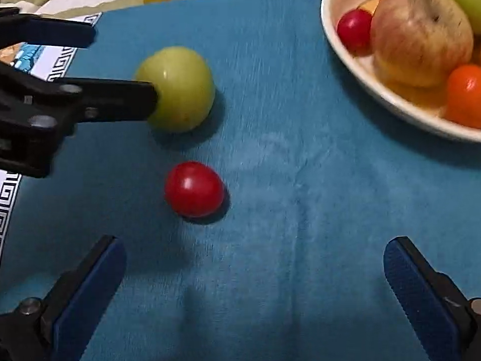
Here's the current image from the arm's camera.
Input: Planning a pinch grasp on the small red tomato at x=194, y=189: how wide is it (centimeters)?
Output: 3.3 cm
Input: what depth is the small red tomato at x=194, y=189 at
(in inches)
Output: 6.4 in
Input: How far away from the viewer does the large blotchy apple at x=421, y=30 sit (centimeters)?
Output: 14.9 cm
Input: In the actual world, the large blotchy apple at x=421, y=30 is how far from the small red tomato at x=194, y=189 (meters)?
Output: 0.158 m
